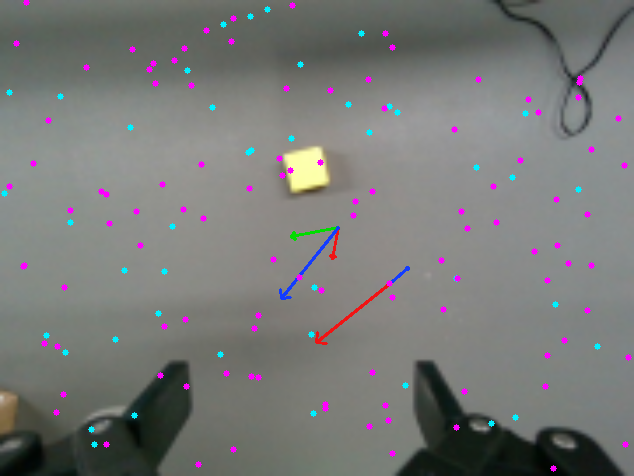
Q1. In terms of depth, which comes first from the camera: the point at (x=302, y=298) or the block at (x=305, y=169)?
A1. The block at (x=305, y=169).

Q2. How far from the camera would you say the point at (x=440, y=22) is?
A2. 513 millimetres.

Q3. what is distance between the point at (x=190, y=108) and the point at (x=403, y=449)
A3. 614 millimetres.

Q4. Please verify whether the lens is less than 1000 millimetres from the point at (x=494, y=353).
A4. Yes.

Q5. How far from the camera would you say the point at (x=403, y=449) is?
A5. 606 millimetres.

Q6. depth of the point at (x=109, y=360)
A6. 611 millimetres.

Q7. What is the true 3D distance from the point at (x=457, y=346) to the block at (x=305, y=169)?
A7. 347 millimetres.

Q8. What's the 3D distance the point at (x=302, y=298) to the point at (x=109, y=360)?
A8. 331 millimetres.

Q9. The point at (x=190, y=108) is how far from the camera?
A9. 547 millimetres.

